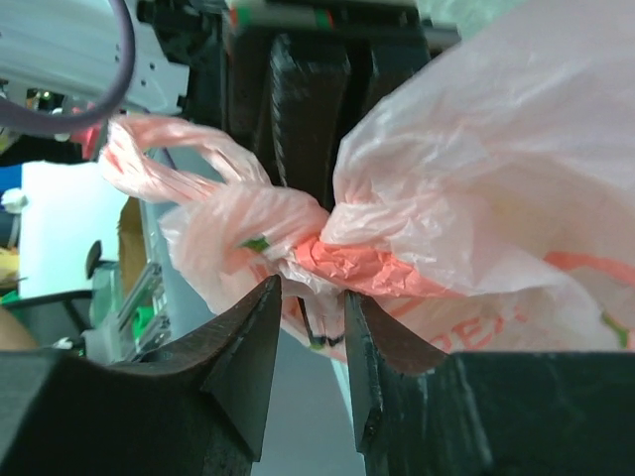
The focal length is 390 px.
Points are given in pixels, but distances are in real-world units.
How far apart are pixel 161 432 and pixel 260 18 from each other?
4.14 inches

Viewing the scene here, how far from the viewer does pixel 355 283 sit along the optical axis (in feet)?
0.41

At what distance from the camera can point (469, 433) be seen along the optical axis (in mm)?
30

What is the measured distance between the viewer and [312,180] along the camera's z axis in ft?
0.46

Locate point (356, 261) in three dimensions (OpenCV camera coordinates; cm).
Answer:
(1.0, 0.8, 12.2)

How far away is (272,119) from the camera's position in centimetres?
12.2

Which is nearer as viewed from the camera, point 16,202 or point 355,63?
point 355,63

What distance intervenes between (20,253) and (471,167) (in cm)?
277.1

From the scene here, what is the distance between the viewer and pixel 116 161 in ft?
0.50

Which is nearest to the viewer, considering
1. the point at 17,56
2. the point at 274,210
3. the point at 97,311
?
the point at 274,210

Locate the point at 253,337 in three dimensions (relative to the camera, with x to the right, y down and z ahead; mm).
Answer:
(-17, 23, 90)

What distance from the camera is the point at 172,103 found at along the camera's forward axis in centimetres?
39.2

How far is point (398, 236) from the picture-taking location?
4.31 inches

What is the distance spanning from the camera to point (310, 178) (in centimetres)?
13.9

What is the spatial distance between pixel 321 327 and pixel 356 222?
0.07 metres

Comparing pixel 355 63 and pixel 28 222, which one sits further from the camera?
pixel 28 222

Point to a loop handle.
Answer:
[180, 164]

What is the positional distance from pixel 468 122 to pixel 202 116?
14.51 inches
